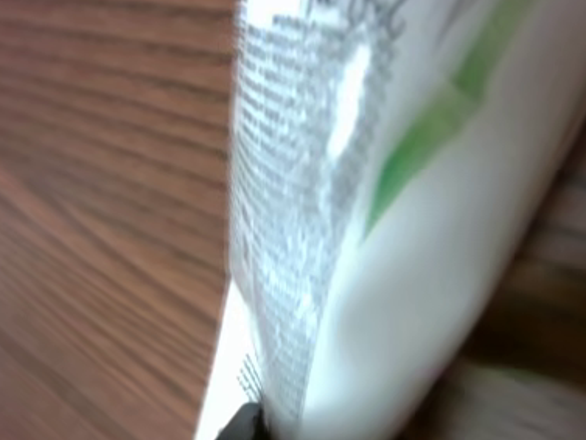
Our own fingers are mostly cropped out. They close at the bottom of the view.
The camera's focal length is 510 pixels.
From where this photo was taken, how far away is the tube located at column 420, row 76? Roughly is fine. 0.08 m
The tube located at column 420, row 76 sideways from the fingers: how far? Roughly is fine. right: 0.02 m
in gripper frame, up/down to the tube located at column 420, row 76? Roughly is fine. up: 0.06 m
